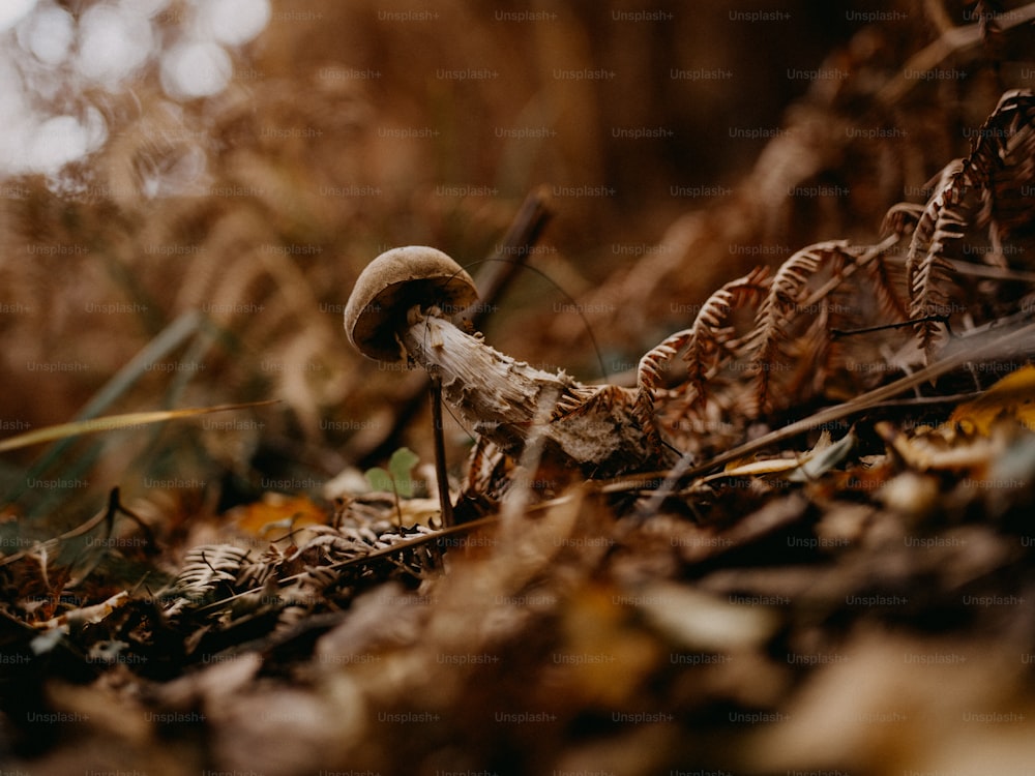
the dried fern frond located at <789, 306> depth estimate ... 210 mm
the mushroom located at <484, 372> vs the yellow leaf located at <277, 513> nearer ... The mushroom
nearer of point <634, 663> and point <1013, 211> ... Point <634, 663>
the mushroom cap range from camera ... 234 mm
depth reading for point <793, 203> ... 380 mm
